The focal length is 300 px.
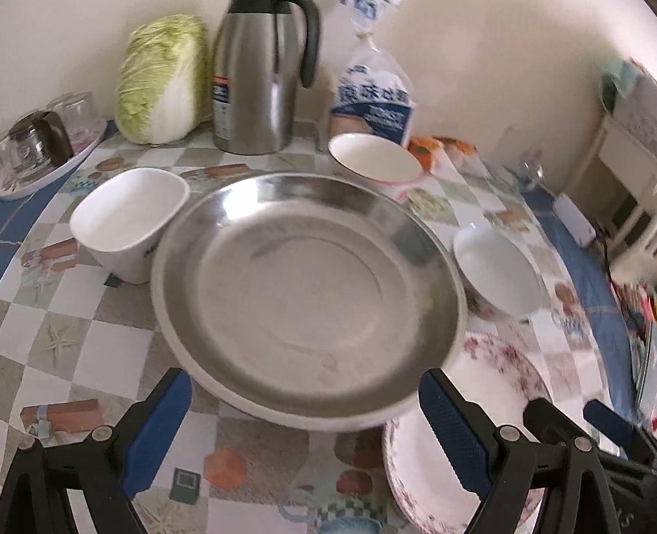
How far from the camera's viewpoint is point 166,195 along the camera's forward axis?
25.7 cm

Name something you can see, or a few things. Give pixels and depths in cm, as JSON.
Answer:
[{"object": "cabbage", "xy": [159, 81], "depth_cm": 29.7}, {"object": "large steel basin", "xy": [310, 295], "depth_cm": 23.2}, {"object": "steel thermos jug", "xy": [256, 67], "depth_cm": 31.7}, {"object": "square white bowl", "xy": [130, 222], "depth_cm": 27.5}]

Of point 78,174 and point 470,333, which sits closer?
point 470,333

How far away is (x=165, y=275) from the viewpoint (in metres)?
0.18

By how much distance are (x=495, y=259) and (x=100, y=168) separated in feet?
1.82

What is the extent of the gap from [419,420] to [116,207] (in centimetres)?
34.8

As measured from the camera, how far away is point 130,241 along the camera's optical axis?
266mm

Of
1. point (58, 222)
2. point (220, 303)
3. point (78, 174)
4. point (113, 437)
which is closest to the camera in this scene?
point (113, 437)

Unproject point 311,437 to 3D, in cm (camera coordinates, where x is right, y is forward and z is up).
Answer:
(-1.0, 18.7, -12.1)

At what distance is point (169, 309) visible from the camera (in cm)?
16.3

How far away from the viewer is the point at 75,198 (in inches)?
11.57

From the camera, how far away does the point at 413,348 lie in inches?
8.50

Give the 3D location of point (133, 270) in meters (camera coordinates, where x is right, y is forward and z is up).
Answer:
(-0.164, 0.214, -0.001)

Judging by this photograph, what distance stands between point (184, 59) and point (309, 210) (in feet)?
0.93

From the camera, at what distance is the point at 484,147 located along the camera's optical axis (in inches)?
22.09

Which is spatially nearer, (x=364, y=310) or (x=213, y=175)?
(x=364, y=310)

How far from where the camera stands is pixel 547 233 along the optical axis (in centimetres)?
43.8

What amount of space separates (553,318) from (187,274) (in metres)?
0.42
